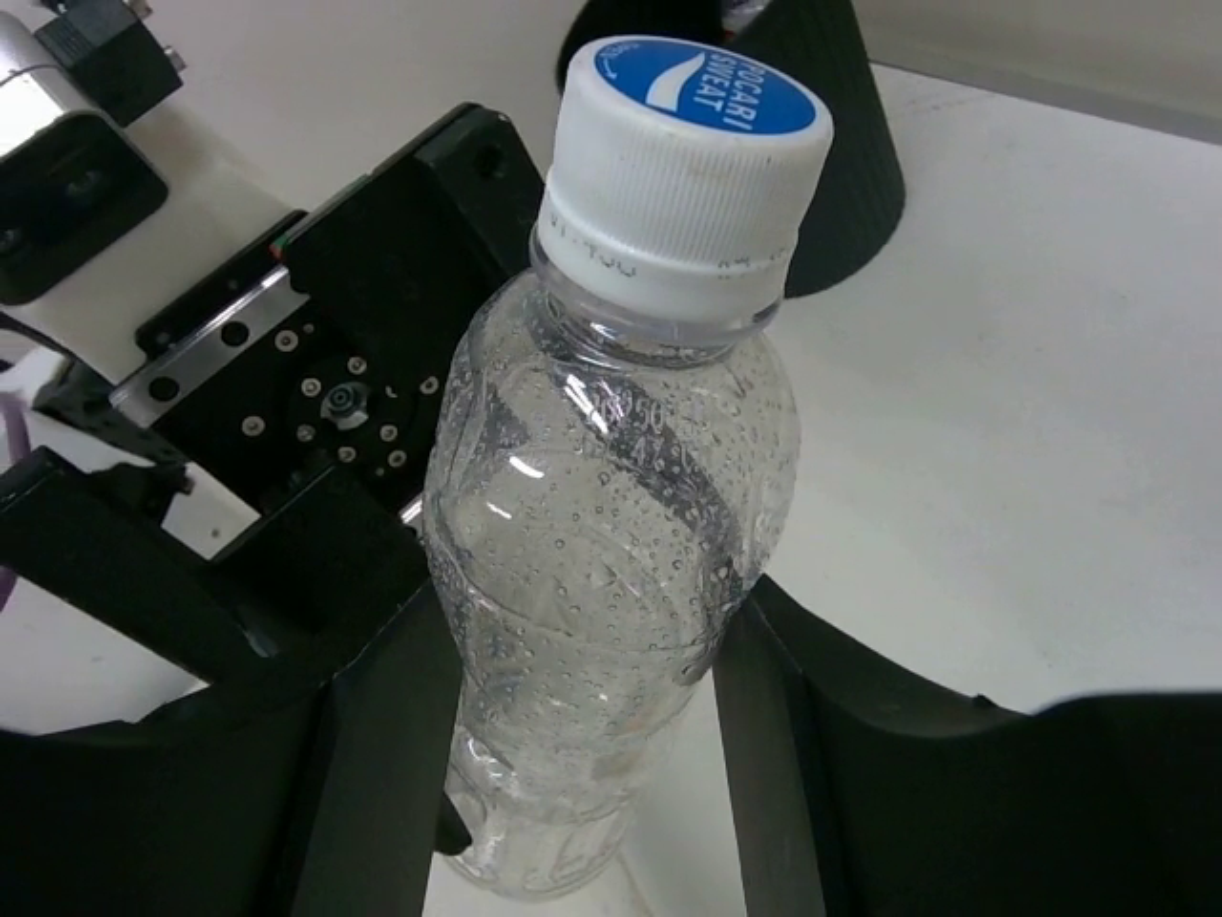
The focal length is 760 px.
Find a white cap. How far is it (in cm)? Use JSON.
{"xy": [690, 157], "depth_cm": 8.6}
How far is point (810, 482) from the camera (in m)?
0.626
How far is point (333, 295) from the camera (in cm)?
18.2
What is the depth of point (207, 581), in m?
0.173
